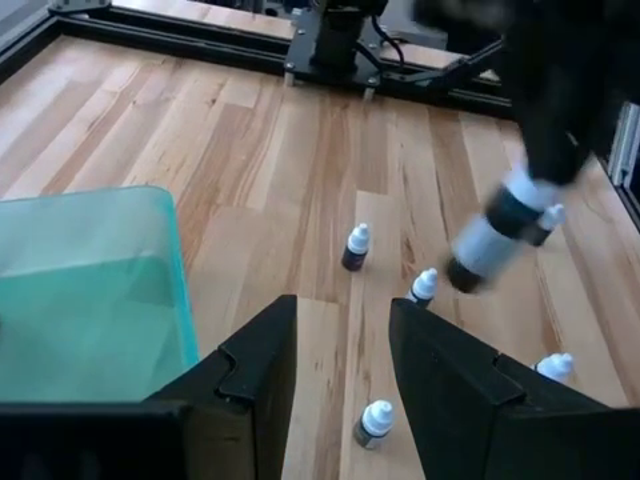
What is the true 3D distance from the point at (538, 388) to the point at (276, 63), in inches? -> 22.9 inches.
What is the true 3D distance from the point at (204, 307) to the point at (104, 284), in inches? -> 3.1 inches.
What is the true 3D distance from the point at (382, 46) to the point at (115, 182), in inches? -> 16.5 inches.
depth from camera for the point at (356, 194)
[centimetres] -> 44.9 centimetres.
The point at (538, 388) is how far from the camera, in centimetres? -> 6.3 centimetres.
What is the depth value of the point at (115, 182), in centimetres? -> 40.4 centimetres.
